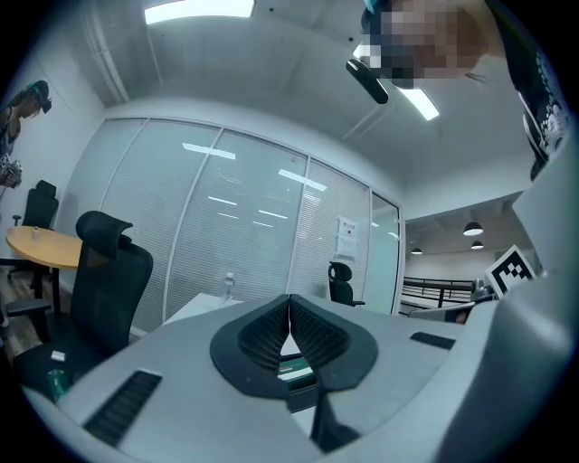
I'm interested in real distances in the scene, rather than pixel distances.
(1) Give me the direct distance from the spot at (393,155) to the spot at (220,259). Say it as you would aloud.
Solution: three hundred eighty centimetres
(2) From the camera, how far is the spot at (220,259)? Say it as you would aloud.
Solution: one hundred nine centimetres
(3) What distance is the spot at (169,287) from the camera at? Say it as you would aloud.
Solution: ninety centimetres
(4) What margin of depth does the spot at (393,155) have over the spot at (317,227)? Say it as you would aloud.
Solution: ninety-six centimetres
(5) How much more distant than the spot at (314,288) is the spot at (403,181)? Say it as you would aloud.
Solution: ninety-nine centimetres
